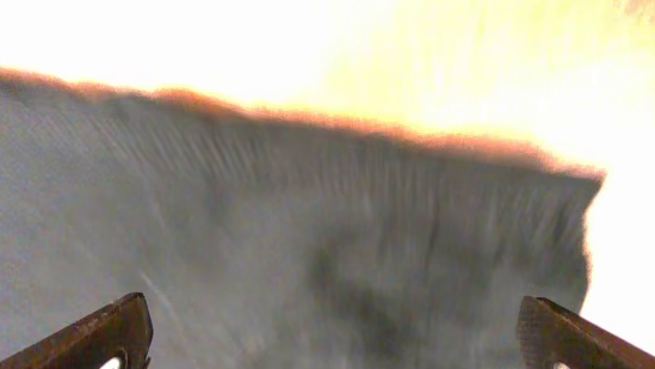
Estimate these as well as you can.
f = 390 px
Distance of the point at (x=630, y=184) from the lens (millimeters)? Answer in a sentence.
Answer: The camera is separated from the point at (x=630, y=184) by 115mm.
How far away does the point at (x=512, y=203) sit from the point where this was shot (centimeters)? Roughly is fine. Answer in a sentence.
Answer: The distance between the lens and the point at (x=512, y=203) is 12cm.
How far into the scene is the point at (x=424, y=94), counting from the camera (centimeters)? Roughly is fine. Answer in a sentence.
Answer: The z-distance from the camera to the point at (x=424, y=94) is 13cm.
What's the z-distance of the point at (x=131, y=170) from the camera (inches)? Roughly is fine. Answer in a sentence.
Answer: The depth of the point at (x=131, y=170) is 6in.
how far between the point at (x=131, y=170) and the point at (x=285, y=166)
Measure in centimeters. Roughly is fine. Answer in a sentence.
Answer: From the point at (x=131, y=170) to the point at (x=285, y=166) it is 6cm.
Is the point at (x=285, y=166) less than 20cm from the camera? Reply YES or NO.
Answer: YES
